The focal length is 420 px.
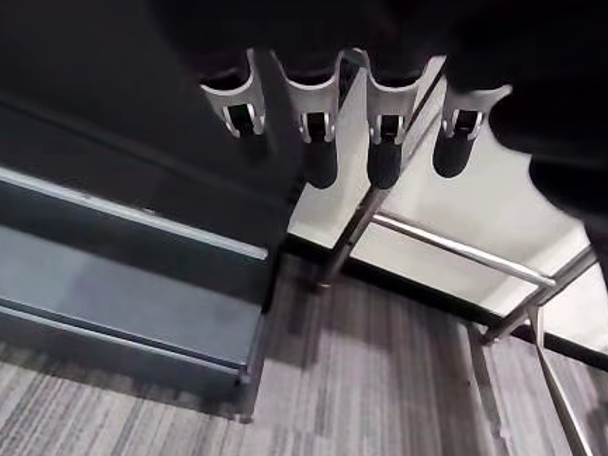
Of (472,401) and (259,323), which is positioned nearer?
(259,323)

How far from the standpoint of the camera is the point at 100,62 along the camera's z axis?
660 millimetres

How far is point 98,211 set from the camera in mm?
642

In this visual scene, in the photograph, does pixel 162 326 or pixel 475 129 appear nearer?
pixel 475 129

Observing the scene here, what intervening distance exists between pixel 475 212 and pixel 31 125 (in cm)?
75.5

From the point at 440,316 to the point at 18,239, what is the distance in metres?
0.782

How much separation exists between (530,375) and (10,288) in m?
0.979

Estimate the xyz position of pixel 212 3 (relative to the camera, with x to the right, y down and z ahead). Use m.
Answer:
(-0.015, -0.038, 0.081)

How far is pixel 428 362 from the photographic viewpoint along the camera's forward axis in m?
0.834

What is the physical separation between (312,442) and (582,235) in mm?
684

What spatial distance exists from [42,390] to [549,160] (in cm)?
65.6

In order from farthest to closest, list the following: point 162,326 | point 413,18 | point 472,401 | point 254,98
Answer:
point 472,401, point 162,326, point 254,98, point 413,18

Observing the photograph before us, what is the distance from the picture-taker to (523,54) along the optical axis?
0.061 m

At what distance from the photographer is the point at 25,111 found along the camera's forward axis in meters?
0.724

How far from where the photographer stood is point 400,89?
13.1cm

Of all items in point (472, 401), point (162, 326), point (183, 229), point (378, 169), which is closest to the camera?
point (378, 169)

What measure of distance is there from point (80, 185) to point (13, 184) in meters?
0.074

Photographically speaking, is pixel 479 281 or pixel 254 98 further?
pixel 479 281

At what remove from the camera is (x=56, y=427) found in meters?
0.543

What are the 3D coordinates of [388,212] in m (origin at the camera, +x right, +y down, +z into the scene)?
(0.165, -0.031, 0.816)

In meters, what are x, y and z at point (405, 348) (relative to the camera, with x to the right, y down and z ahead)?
(0.209, 0.249, 0.839)

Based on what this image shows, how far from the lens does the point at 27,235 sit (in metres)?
0.577

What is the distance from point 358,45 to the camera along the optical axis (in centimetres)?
8.1
